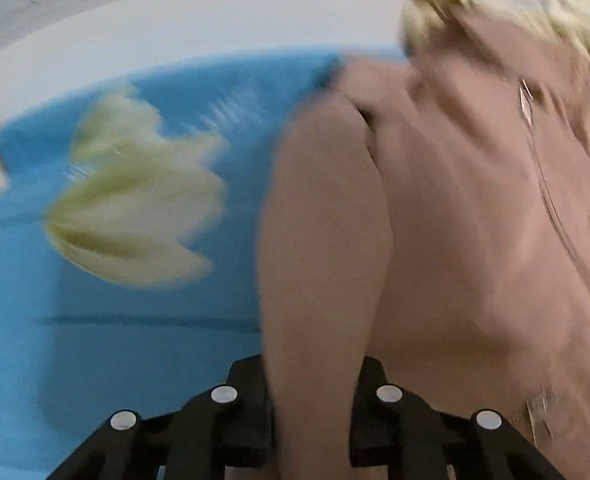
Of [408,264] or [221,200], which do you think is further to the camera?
[221,200]

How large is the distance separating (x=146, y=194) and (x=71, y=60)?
149mm

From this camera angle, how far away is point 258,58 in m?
0.257

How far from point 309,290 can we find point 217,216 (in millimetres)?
113

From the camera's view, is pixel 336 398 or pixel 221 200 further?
pixel 221 200

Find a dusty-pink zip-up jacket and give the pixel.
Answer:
(489, 224)

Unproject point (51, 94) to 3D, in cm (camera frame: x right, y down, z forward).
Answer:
(-22.0, -13.1, 21.1)

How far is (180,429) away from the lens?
0.063m

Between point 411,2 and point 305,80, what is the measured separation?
0.141 m

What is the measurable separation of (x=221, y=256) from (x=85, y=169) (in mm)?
184

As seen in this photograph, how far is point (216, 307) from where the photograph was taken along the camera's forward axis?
16.5cm

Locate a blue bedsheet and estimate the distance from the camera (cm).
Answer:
(115,336), 15.0 cm

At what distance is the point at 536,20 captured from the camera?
0.259m

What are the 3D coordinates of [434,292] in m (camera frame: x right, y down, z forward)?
(0.061, 0.023, 0.133)

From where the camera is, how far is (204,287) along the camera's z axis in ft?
0.567

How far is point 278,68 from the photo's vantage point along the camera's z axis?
266 mm

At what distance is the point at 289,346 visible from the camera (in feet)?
0.322

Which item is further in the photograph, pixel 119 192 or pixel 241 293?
pixel 119 192

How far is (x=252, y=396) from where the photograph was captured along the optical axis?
0.081 metres
